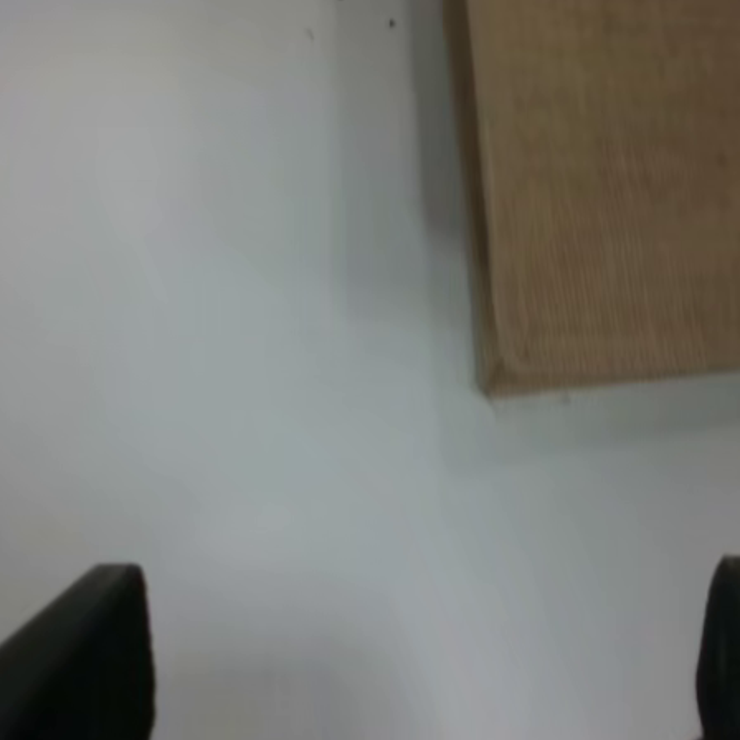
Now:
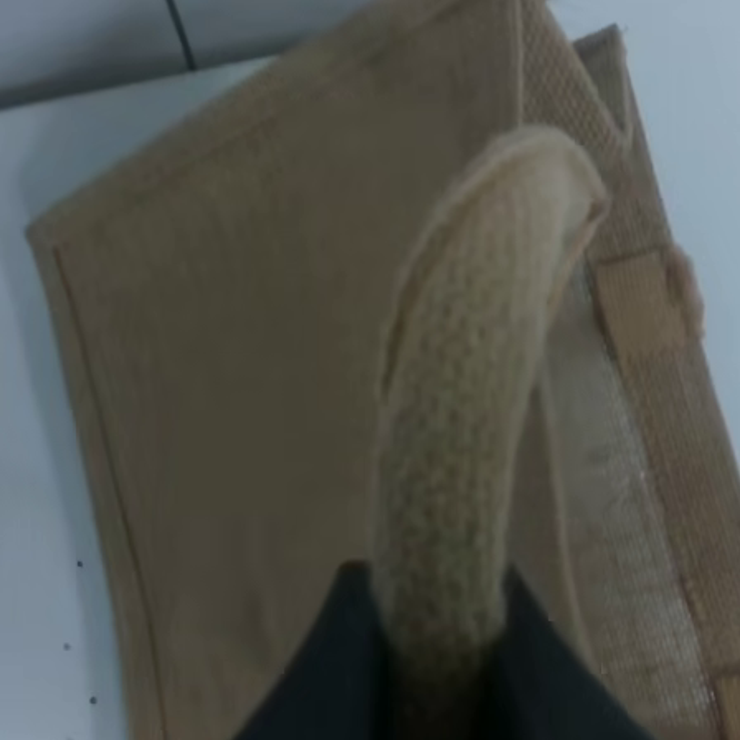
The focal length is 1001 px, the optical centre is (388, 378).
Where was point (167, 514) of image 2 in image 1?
out of view
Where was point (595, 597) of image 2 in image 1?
out of view
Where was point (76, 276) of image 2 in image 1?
out of view
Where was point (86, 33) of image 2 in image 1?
out of view
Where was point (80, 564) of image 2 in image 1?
out of view
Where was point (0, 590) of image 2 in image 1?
out of view
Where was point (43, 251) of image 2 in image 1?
out of view
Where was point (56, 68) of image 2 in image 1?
out of view
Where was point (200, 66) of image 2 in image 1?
out of view
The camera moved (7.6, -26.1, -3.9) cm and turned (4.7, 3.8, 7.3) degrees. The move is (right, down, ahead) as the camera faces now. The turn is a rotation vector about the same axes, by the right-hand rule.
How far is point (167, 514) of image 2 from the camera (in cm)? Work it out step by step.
In image 1: out of view, so can't triangulate
Depth by eye: about 44.3 cm
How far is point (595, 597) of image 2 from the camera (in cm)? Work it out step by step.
In image 1: out of view, so can't triangulate
Depth by eye: about 40.6 cm
